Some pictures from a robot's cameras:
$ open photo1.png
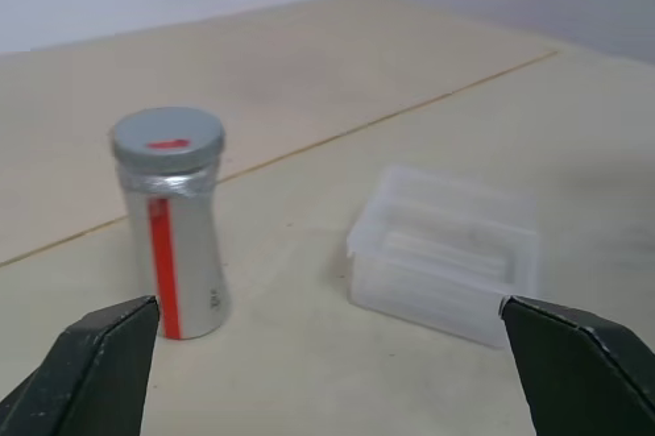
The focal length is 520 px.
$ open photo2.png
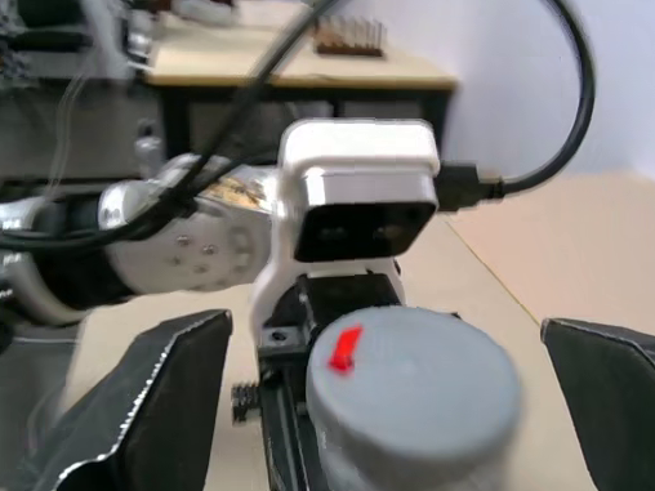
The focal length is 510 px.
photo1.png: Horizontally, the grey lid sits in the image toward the left.
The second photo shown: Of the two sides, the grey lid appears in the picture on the right.
